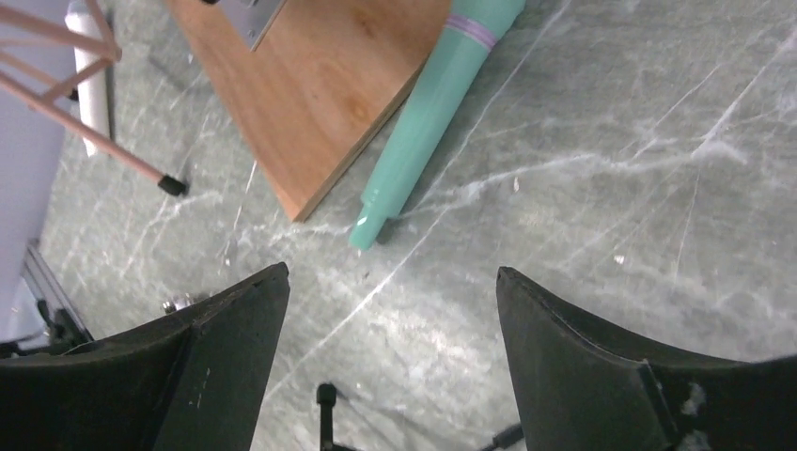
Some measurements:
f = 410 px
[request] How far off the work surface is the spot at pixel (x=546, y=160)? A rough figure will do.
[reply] Its height is 0.00 meters.
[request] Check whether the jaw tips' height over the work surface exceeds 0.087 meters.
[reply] yes
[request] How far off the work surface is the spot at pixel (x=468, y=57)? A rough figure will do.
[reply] It's 0.03 meters up.
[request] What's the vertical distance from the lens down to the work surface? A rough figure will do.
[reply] The camera is at 0.27 meters.
